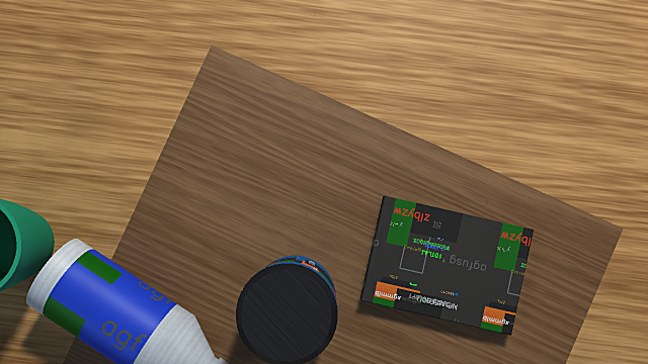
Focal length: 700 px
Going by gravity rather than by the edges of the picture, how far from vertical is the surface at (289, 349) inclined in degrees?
90
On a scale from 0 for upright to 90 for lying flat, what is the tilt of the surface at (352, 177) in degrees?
90
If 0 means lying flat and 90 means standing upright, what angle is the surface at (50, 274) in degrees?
9
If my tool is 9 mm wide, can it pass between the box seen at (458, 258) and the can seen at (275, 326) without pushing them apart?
Yes
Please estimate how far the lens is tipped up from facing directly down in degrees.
3
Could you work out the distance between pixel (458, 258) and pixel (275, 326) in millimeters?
178
